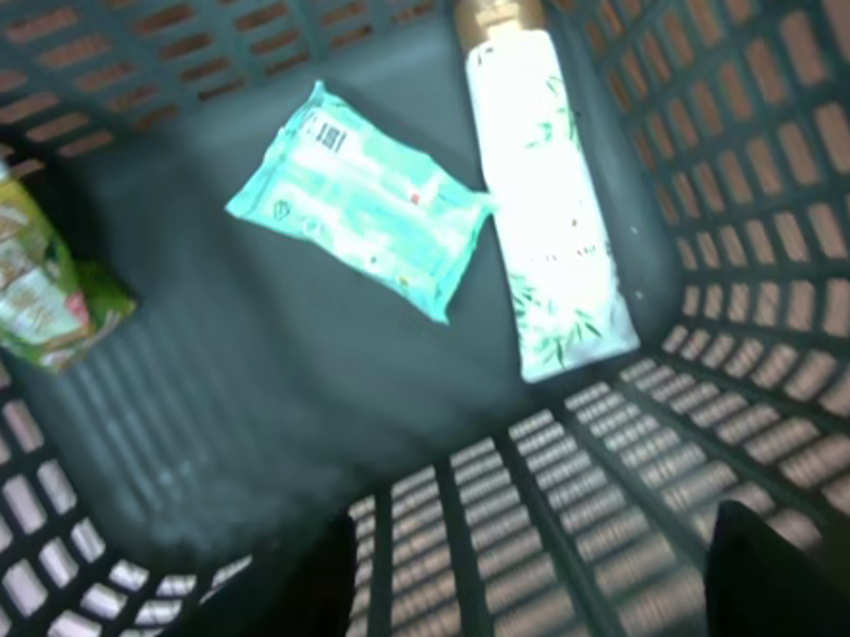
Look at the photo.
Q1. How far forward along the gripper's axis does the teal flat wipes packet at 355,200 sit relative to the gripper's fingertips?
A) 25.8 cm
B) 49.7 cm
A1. A)

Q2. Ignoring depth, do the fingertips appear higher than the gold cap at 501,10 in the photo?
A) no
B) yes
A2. A)

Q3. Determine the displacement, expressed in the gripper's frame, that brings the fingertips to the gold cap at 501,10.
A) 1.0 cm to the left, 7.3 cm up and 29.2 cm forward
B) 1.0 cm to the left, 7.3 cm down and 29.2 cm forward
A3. A)

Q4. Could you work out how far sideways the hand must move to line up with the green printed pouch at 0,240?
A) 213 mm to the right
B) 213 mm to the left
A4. B)

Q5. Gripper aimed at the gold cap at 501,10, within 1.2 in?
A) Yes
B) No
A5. B)

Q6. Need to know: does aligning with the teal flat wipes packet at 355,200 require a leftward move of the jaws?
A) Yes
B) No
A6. A)

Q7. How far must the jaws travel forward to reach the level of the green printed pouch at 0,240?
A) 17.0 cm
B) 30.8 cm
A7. A)

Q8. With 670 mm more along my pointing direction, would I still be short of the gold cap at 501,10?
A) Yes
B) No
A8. B)

